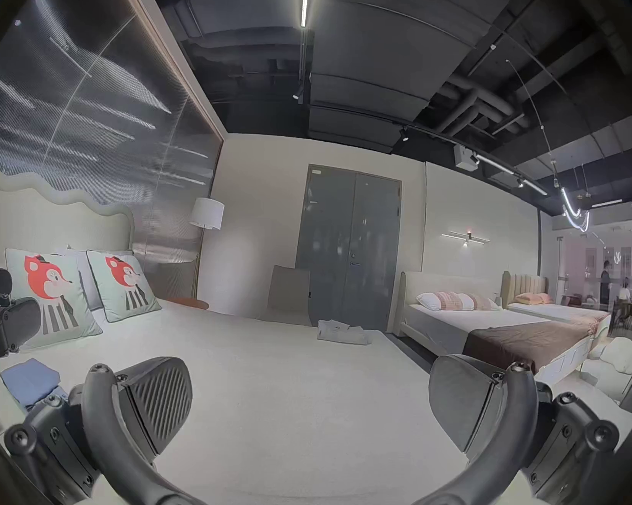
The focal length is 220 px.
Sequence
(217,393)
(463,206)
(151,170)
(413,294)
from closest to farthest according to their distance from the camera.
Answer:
(217,393) → (151,170) → (413,294) → (463,206)

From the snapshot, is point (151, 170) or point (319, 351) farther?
point (151, 170)

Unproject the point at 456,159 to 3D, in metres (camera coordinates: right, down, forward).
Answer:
(2.579, -1.710, 3.228)

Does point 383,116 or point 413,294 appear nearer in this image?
point 383,116

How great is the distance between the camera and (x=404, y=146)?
3.176 m

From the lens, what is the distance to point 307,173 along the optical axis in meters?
3.017

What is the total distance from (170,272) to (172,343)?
171.2 cm

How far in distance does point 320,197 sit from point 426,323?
216.4cm

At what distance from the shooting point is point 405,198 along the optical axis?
3.128 metres

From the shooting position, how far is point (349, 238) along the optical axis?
3.033 meters

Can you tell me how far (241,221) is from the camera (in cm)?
288.6

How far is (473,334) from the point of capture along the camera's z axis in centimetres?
142.7

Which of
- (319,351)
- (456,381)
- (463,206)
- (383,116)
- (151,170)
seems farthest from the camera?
(463,206)

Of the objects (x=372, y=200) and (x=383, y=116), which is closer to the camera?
(x=383, y=116)

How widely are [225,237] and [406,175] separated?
9.529 feet

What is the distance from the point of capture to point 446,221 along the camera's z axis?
313.3cm

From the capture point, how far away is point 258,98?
2987mm

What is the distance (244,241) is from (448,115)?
372.3cm

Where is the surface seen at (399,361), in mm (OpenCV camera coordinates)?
(395, 516, 899)

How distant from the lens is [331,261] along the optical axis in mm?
3000

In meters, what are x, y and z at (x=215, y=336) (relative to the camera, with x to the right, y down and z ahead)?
(-0.488, 0.407, 0.934)

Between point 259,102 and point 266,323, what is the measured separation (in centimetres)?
348.5

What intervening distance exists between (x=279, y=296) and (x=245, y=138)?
2.508 meters
